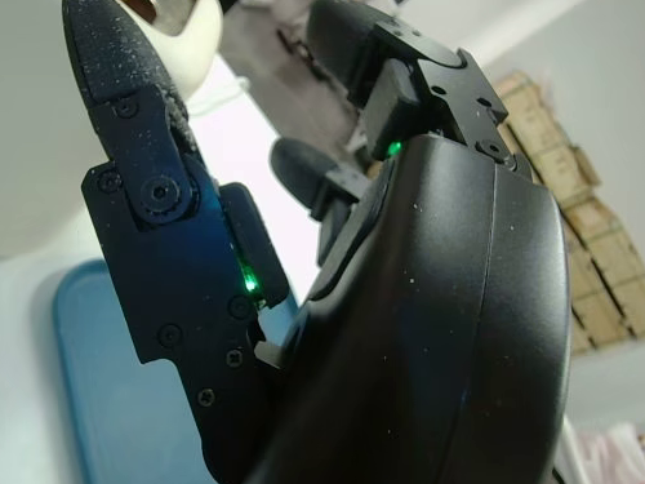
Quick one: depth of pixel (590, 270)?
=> 3.45 meters
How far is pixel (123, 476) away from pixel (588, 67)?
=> 4.49 meters
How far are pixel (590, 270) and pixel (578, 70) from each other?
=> 1.78 meters
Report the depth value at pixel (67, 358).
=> 0.20 meters
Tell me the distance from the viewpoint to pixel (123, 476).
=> 0.20 meters
